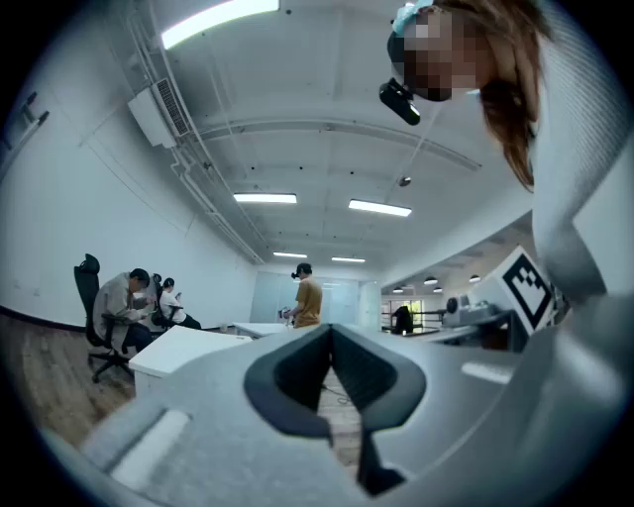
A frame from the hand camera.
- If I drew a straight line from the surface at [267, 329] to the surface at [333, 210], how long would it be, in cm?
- 332.7 cm
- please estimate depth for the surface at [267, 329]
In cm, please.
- 150.7 cm
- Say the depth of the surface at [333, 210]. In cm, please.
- 402.0 cm
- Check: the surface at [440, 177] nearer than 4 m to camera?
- yes
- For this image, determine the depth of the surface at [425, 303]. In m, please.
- 4.910 m
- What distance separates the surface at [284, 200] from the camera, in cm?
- 246.2 cm
